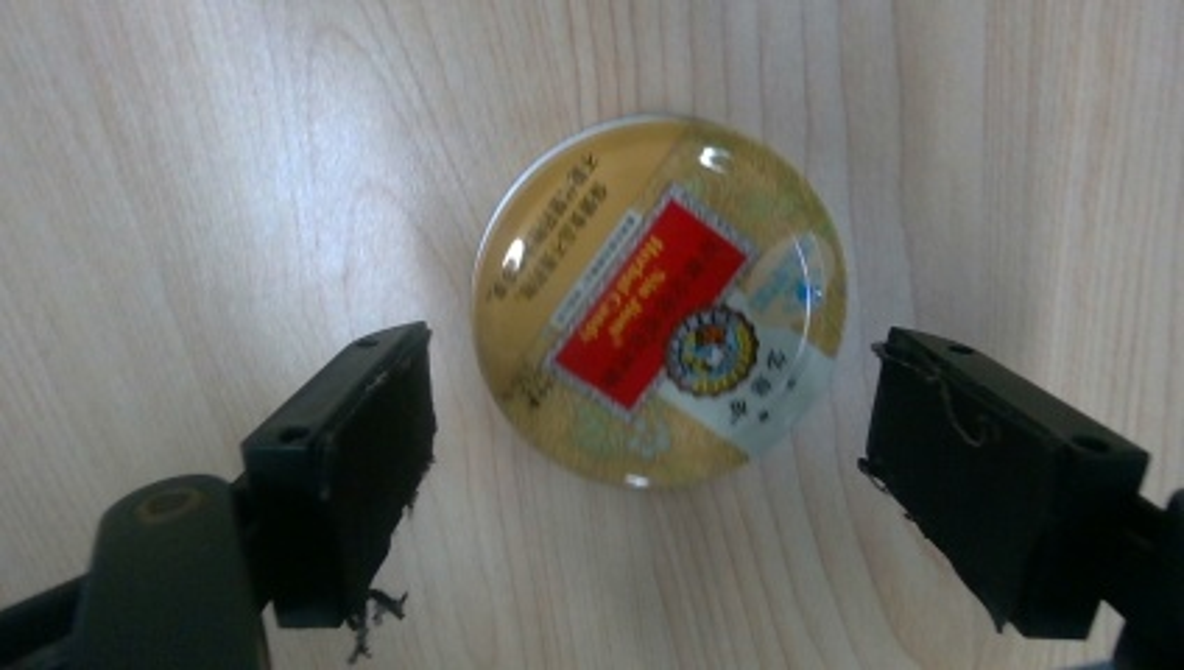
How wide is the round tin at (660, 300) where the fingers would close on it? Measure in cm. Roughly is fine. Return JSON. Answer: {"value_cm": 7}
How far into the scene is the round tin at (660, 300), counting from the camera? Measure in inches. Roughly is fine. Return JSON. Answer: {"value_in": 4}
